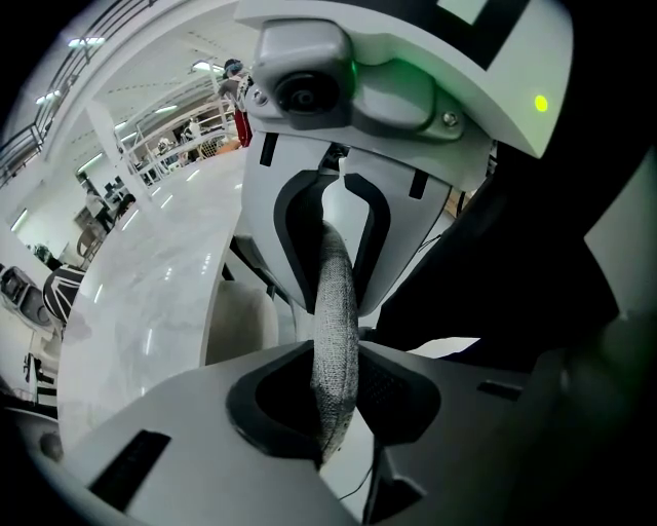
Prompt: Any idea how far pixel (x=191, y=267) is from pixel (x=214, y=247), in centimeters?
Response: Roughly 4.5 centimeters

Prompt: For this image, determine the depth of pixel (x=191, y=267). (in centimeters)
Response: Roughly 18.1 centimeters

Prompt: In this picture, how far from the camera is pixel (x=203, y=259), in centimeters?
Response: Roughly 18.9 centimeters

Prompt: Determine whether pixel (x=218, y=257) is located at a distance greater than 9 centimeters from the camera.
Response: Yes

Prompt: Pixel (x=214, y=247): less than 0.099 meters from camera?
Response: No

